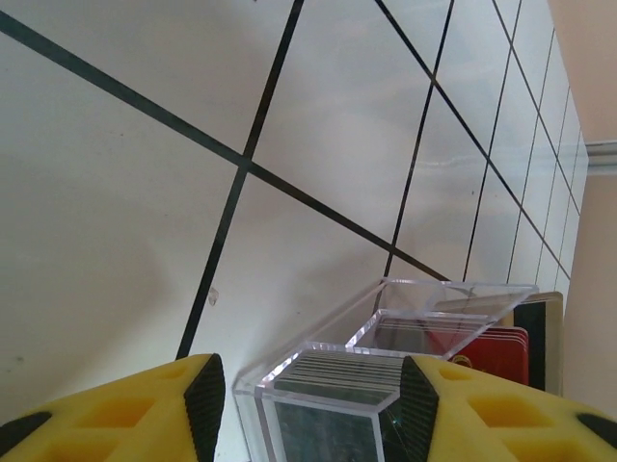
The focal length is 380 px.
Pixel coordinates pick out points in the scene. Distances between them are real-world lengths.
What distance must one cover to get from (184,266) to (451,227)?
0.18 meters

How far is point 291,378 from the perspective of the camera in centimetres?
12.9

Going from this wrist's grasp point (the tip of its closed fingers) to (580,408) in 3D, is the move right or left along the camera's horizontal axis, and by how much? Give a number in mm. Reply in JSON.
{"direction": "right", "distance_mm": 46}

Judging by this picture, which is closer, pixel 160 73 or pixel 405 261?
pixel 160 73

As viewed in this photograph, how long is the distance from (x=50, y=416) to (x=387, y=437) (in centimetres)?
9.0

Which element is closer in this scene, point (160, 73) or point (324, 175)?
point (160, 73)

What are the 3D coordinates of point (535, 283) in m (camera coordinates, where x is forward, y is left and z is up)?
(0.412, -0.249, -0.055)

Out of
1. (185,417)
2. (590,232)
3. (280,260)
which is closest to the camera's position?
(185,417)

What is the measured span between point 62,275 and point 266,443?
3.50 inches

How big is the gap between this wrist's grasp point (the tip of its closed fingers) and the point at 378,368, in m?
0.04

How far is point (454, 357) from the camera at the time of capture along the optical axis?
0.454 ft

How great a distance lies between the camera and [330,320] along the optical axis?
6.45 inches

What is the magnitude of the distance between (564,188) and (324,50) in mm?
463

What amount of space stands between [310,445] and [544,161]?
1.310 ft

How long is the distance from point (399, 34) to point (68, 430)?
0.649 ft

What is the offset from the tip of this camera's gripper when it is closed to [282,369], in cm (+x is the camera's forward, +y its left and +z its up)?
(4.3, 1.0, -1.5)

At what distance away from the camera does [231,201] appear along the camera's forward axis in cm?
12.3

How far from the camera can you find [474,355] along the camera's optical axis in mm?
142

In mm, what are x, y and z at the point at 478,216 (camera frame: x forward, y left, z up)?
(277, -126, 13)

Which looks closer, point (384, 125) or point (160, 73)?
point (160, 73)

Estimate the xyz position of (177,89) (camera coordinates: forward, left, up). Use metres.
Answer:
(0.107, 0.036, 0.041)

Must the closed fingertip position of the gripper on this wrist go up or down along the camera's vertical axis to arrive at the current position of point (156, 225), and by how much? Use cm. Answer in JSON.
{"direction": "up", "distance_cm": 3.6}

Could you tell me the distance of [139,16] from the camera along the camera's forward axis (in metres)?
0.10

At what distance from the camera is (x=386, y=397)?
0.371 ft

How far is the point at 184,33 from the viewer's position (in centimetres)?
10.7

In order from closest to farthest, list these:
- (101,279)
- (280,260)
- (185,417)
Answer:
1. (185,417)
2. (101,279)
3. (280,260)

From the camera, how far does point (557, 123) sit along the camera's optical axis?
429mm
